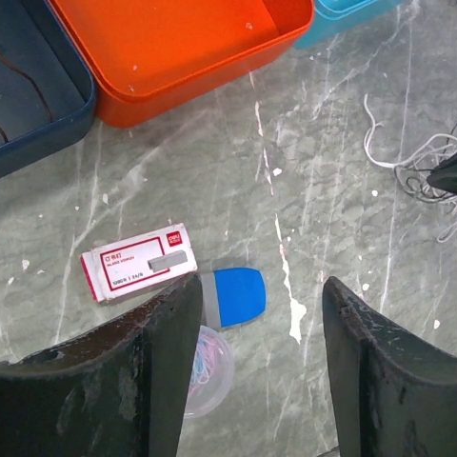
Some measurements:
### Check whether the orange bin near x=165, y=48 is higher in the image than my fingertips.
Yes.

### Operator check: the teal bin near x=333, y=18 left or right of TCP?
Right, that's it.

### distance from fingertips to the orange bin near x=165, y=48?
25.2 cm away.

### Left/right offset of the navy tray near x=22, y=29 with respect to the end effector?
16.9 cm to the left, approximately.

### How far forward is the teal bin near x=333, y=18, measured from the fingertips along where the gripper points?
Still 27.5 cm.

